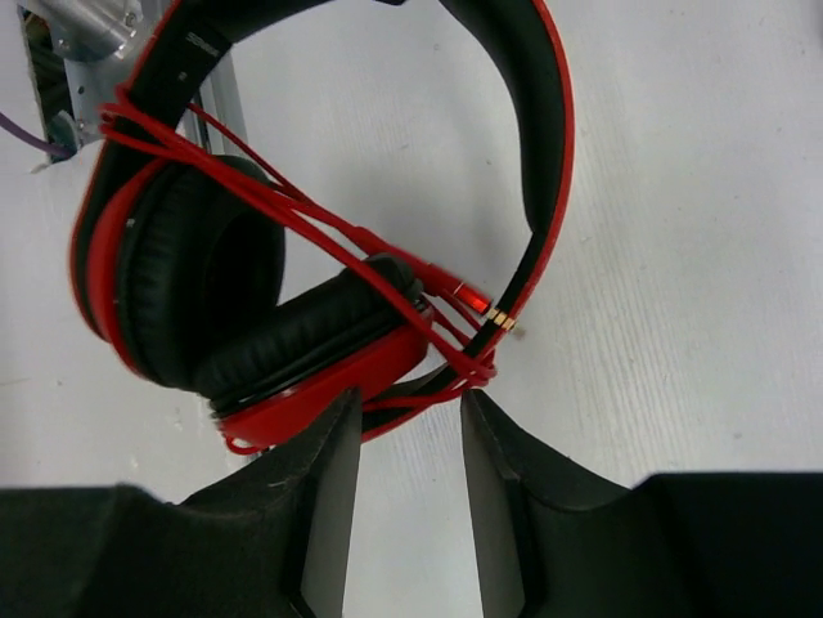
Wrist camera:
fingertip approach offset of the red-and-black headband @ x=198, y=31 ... 4 in
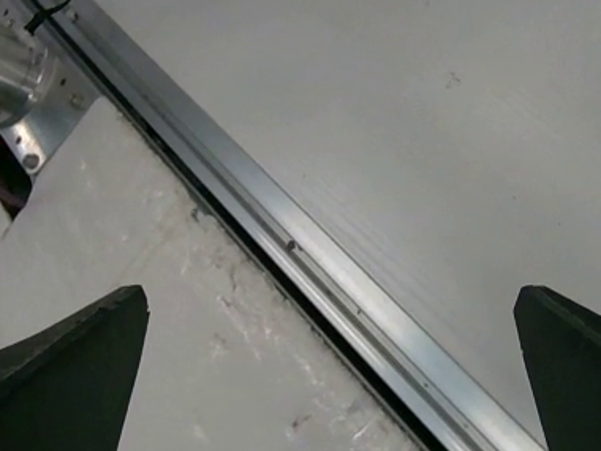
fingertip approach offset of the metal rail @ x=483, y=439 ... 1 in
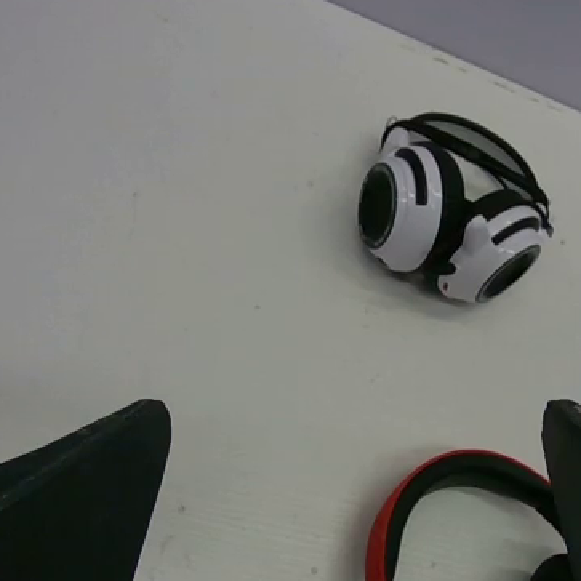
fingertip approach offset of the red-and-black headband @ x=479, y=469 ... 5 in
